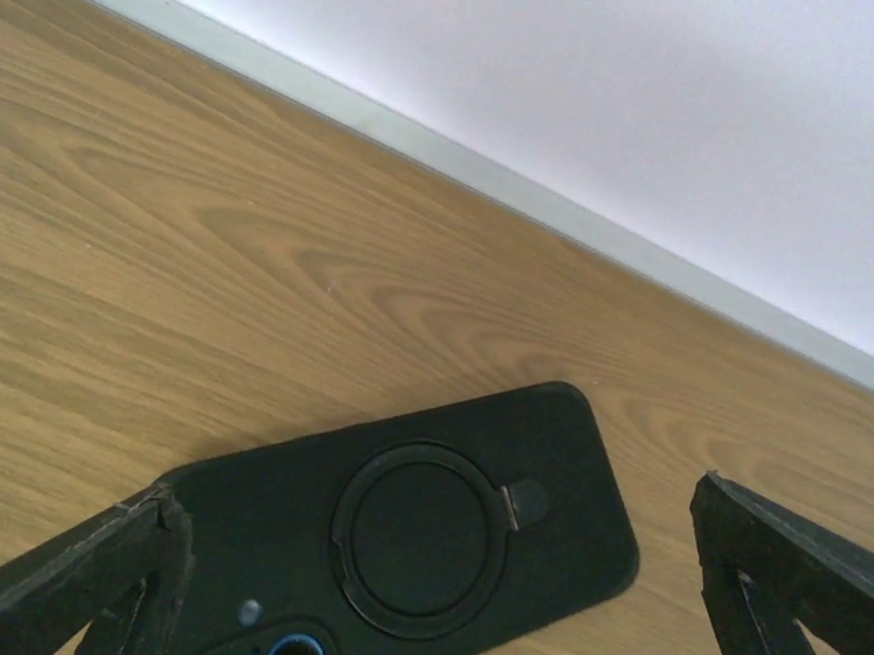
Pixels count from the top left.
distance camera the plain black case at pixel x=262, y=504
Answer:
It's 6.0 inches away.
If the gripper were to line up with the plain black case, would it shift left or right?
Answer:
That's left.
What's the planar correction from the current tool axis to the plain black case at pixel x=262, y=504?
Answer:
You'd move 2.0 inches to the left and 1.6 inches down.
